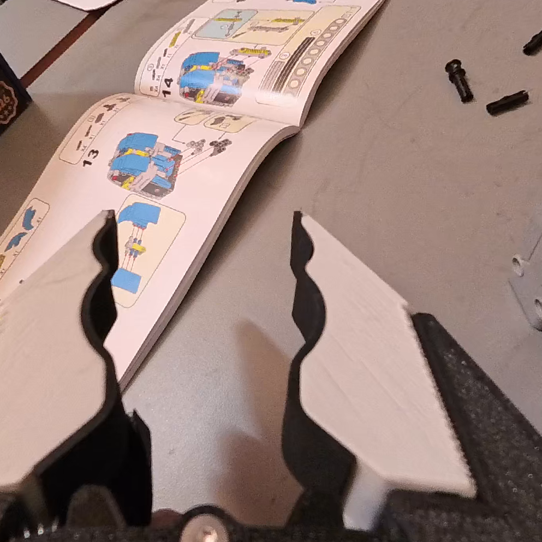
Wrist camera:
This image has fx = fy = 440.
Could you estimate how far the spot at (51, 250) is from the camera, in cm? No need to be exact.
22 centimetres from the camera.
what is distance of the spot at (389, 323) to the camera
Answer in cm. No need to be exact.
The camera is 9 centimetres from the spot at (389, 323).
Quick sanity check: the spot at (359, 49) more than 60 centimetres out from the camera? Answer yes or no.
No.
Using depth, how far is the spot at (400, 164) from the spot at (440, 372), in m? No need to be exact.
approx 0.15 metres
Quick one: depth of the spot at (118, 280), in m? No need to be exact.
0.20 metres from the camera.
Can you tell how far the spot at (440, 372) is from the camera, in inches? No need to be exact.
3 inches, roughly.
